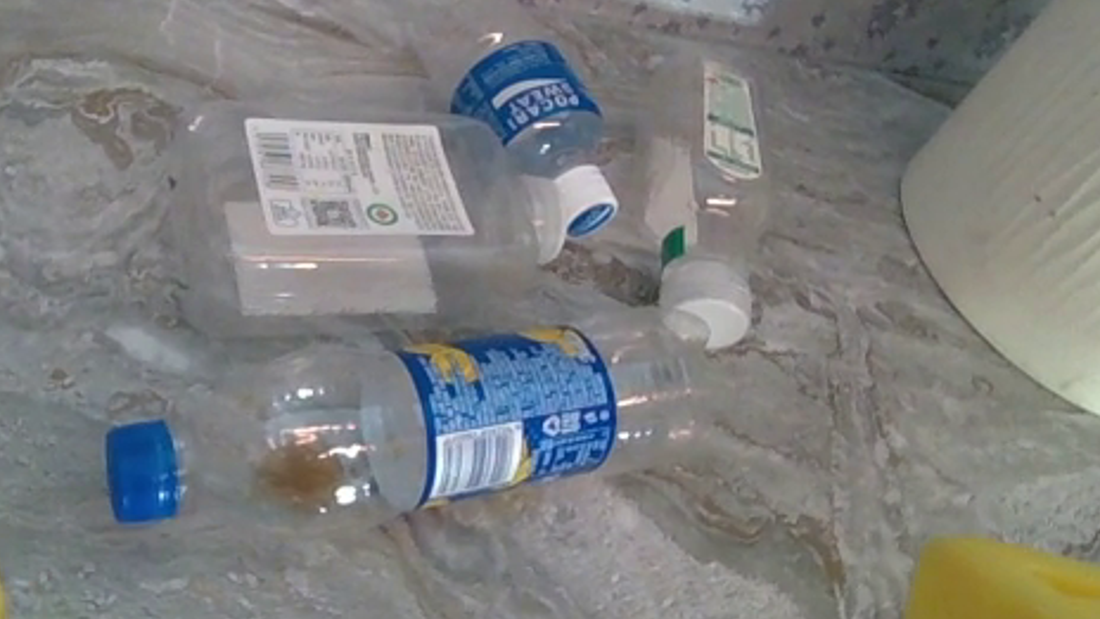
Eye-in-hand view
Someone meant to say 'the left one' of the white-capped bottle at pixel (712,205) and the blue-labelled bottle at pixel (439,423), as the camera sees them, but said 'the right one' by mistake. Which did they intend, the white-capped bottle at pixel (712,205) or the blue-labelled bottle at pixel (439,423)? The blue-labelled bottle.
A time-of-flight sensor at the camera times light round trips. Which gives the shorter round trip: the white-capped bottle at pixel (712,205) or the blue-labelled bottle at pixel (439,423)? The blue-labelled bottle.
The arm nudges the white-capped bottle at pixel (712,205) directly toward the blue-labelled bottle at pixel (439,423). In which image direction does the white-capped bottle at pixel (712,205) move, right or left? Left.
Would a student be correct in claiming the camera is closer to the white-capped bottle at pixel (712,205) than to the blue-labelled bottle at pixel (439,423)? No.
